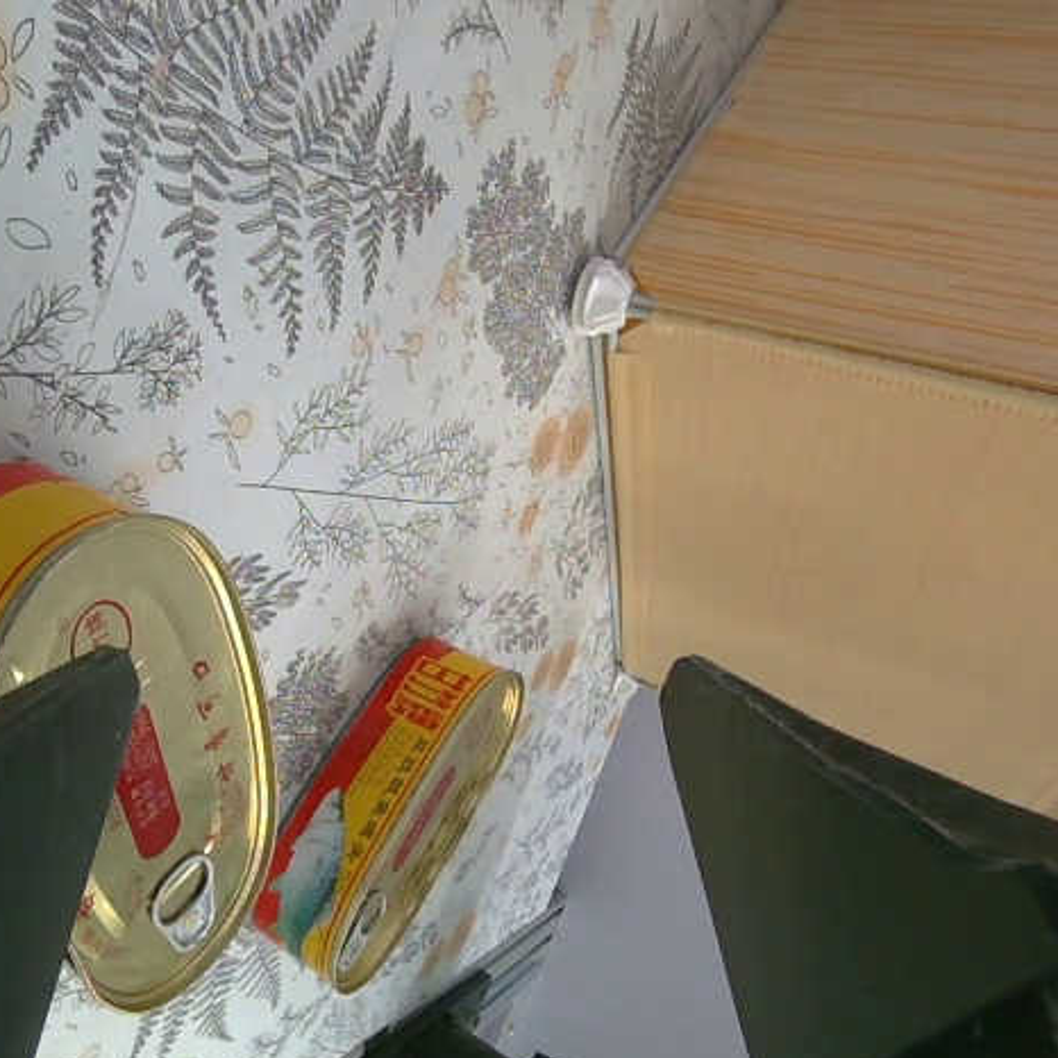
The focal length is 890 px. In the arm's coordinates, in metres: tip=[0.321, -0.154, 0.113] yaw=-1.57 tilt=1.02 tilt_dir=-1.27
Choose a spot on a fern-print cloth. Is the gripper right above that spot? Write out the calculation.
Fern-print cloth: at (219, 259)
Where the gripper would land: (136, 553)
Error right in the picture ≈ 0.071 m
Error up in the picture ≈ 0.034 m
Picture right, in the arm's axes = (cos(yaw), sin(yaw)) = (cos(-1.57), sin(-1.57)) = (0.001, -1.000)
Picture up, in the arm's axes = (-sin(yaw), cos(yaw)) = (1.000, 0.001)
Move = error right × picture right + error up × picture up = 0.071 × (0.001, -1.000) + 0.034 × (1.000, 0.001) = (0.034, -0.071) m
Target = tip + move = (0.321, -0.154) + (0.034, -0.071) = (0.355, -0.225) m
Length of the move = √(0.034² + (-0.071)²) = 0.079 m
Lined up (within 0.02 m)? 0.079 ≥ 0.02, so no
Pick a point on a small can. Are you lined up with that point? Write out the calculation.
Small can: at (371, 834)
Where the gripper would land: (136, 553)
Error right in the picture ≈ 0.077 m
Error up in the picture ≈ -0.176 m
Picture right, in the arm's axes = (cos(yaw), sin(yaw)) = (cos(-1.57), sin(-1.57)) = (0.001, -1.000)
Picture up, in the arm's axes = (-sin(yaw), cos(yaw)) = (1.000, 0.001)
Move = error right × picture right + error up × picture up = 0.077 × (0.001, -1.000) + (-0.176) × (1.000, 0.001) = (-0.176, -0.077) m
Target = tip + move = (0.321, -0.154) + (-0.176, -0.077) = (0.145, -0.231) m
Length of the move = √((-0.176)² + (-0.077)²) = 0.192 m
Lined up (within 0.02 m)? 0.192 ≥ 0.02, so no
